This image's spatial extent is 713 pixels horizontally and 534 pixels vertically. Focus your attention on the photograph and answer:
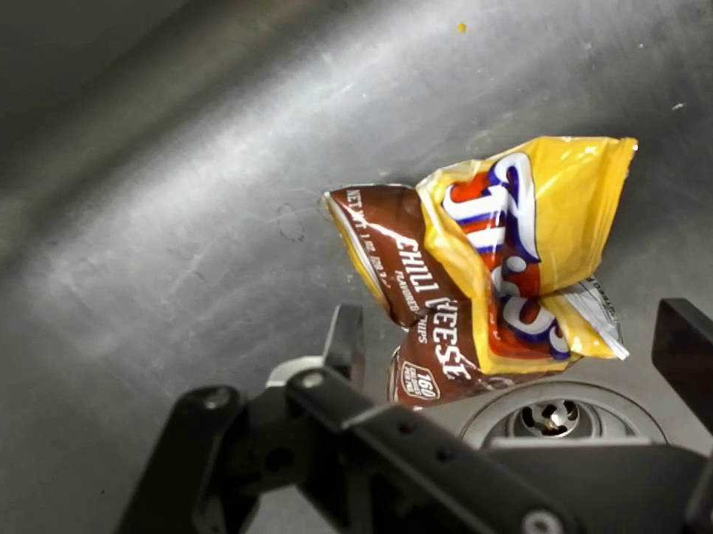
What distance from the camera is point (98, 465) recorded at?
266mm

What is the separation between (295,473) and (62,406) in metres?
0.193

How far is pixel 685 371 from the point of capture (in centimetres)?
13.6

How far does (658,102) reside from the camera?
0.668 ft

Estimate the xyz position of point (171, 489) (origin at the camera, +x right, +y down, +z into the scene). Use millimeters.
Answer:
(-29, 35, 88)

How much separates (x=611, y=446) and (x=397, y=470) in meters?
0.040

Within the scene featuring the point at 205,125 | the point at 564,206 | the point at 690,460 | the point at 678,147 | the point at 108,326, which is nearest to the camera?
the point at 690,460

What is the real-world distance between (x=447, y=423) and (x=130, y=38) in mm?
217

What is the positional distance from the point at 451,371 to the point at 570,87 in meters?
0.121

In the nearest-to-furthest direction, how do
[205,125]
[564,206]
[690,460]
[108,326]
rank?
[690,460] < [564,206] < [205,125] < [108,326]

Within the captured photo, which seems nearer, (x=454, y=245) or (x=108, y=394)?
(x=454, y=245)

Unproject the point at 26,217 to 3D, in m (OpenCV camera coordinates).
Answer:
(-0.150, -0.023, 0.265)

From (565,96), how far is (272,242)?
0.141m

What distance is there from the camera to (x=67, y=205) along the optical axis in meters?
0.263

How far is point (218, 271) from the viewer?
10.47 inches

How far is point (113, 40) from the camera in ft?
0.654

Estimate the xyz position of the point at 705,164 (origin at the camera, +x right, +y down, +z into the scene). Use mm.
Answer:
(141, -42, 208)

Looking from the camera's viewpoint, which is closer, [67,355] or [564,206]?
[564,206]

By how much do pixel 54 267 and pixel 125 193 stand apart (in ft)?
0.177

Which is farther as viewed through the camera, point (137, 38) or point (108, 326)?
point (108, 326)

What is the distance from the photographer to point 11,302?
266 millimetres

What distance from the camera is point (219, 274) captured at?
0.267 m

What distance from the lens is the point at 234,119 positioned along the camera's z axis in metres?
0.238
